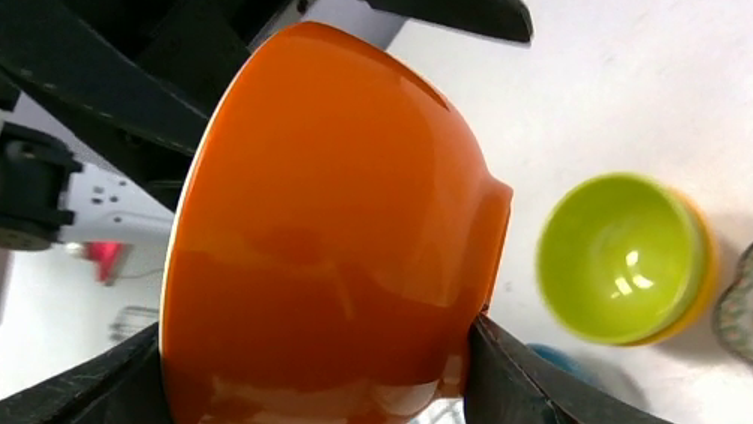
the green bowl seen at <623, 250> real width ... 11.0cm
